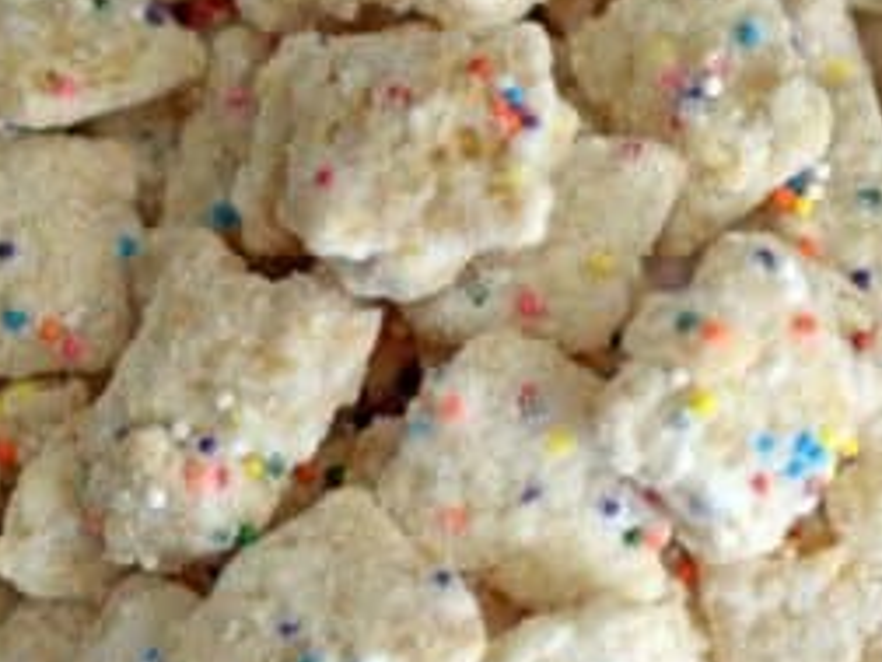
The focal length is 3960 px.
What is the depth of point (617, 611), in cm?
27.0
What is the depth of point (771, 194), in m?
0.28
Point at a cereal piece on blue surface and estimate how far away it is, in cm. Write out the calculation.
Location: (215, 401)
Edges: (117, 562), (292, 278)
Span in the image = √((292 − 117)² + (562 − 278)²) = 334 px
Physical span ≈ 2.3 cm
Depth = focal length × physical span ÷ span in the image = 3960 × 2.3 ÷ 334 = 27.3 cm
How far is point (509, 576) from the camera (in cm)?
27.4
